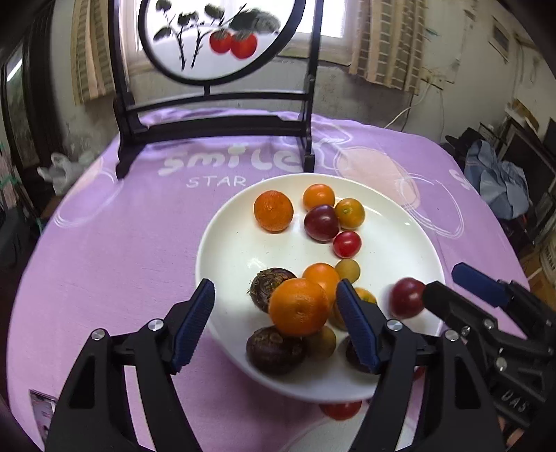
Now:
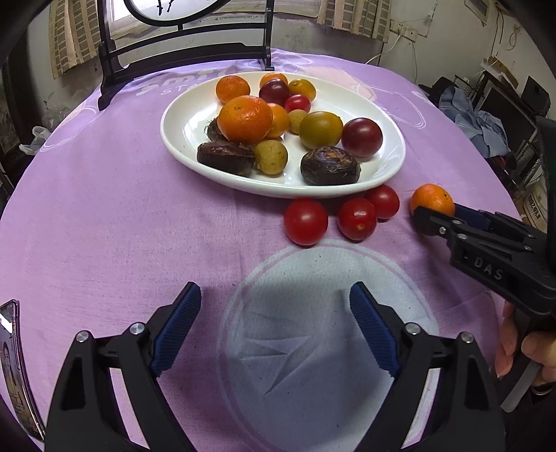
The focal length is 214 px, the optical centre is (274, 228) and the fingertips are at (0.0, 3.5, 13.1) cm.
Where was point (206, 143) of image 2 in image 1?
[256, 343]
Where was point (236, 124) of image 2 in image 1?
[290, 322]
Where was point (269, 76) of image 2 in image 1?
[314, 189]
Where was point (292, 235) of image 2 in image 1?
[330, 414]
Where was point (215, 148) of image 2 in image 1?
[268, 356]
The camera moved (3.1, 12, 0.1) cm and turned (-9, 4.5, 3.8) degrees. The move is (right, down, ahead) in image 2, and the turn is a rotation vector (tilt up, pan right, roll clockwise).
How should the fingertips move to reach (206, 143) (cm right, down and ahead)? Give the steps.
In image 1: (256, 343)
Lens distortion: too large to triangulate
Estimated depth ≈ 13.9 cm
Right of the camera ≈ -4.9 cm
Down from the camera ≈ -6.1 cm
Offset = (right, down, depth) - fingertips = (-4.9, -6.1, 13.9) - (0.0, 3.5, 13.1) = (-4.9, -9.6, 0.8) cm
Would the fingertips close on that exact spot? no
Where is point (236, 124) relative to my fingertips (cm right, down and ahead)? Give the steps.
In image 1: (290, 322)
Lens distortion: too large to triangulate
Estimated depth ≈ 14.2 cm
Right of the camera ≈ -2.8 cm
Down from the camera ≈ -7.7 cm
Offset = (right, down, depth) - fingertips = (-2.8, -7.7, 14.2) - (0.0, 3.5, 13.1) = (-2.8, -11.2, 1.1) cm
Would the fingertips close on that exact spot? no
